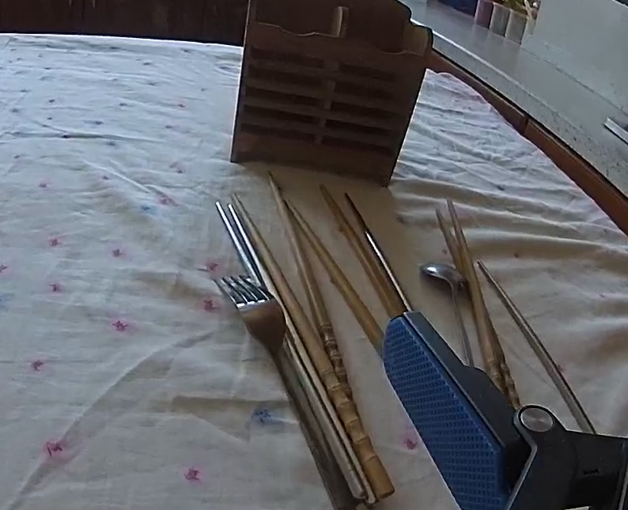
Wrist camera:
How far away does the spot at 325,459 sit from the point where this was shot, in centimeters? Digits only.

20.7

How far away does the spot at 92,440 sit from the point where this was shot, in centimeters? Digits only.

17.9

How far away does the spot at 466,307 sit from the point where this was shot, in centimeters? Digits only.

31.6

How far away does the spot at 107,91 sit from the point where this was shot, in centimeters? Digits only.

44.2

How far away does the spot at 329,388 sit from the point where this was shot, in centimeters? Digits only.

23.5

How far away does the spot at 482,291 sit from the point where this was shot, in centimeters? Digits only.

33.5

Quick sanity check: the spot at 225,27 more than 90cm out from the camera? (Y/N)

Y

